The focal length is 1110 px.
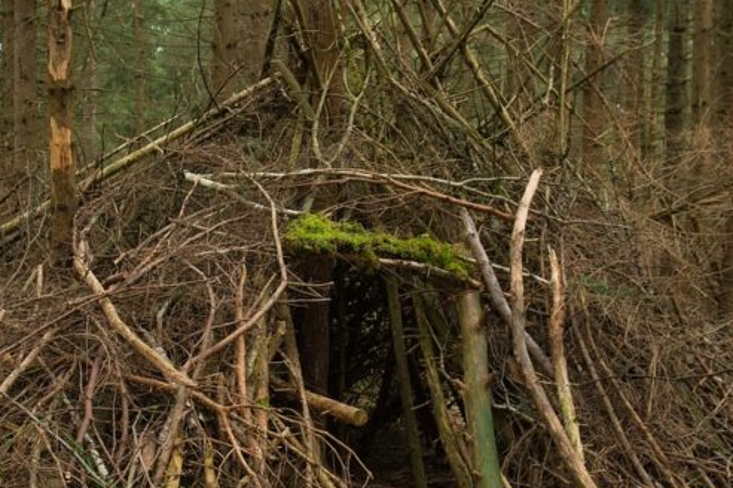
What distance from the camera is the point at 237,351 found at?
19.0ft

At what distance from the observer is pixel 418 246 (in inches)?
239

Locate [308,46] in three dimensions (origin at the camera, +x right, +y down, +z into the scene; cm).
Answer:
(-39, -128, 741)

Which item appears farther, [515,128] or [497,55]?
[497,55]

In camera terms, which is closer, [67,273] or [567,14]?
[67,273]

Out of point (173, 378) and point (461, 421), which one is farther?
point (461, 421)

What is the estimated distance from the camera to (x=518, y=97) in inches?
324

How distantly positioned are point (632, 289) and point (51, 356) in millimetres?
3548

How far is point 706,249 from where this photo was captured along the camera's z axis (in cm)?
940

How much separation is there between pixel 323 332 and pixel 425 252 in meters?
1.00

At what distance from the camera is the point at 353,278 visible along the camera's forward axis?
733 centimetres

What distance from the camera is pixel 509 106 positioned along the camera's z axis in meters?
7.99

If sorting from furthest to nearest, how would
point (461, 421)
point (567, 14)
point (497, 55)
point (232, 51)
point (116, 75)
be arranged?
point (116, 75) → point (232, 51) → point (497, 55) → point (567, 14) → point (461, 421)

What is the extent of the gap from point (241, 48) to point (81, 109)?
23.4 ft

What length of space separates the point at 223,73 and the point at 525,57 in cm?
418

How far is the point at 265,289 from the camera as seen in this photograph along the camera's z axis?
19.9ft

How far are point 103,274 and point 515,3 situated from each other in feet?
12.4

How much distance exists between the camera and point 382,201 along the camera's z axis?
676cm

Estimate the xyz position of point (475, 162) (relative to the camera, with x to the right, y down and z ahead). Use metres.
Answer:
(0.68, -0.51, 7.30)

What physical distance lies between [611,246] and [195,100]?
11.5 feet

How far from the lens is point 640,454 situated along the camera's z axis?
6.21 meters

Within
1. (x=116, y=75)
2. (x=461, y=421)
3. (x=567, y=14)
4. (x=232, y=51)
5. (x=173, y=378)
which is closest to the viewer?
(x=173, y=378)

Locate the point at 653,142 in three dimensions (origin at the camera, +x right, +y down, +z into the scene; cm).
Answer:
(273, -96, 1121)
